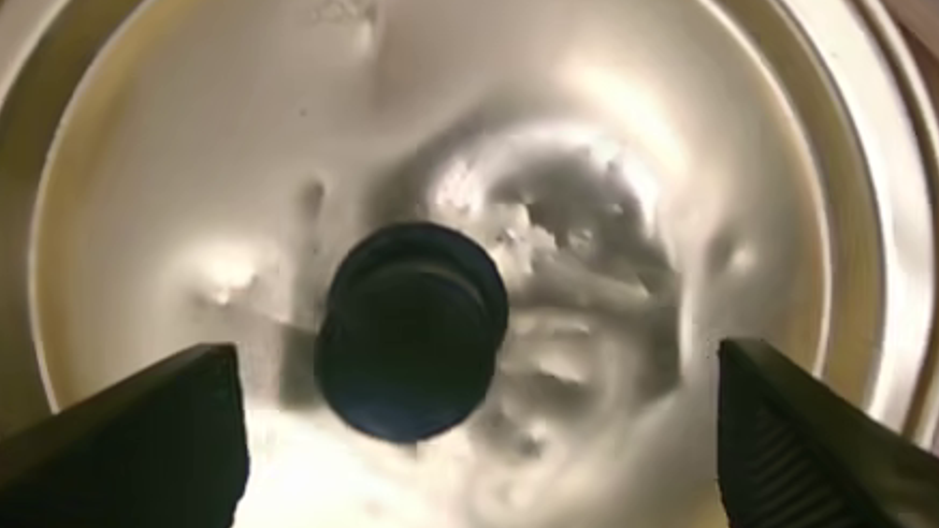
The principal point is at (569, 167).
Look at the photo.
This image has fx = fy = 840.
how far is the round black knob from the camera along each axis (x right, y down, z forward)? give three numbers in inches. (-0.8, 0.8, 4.2)
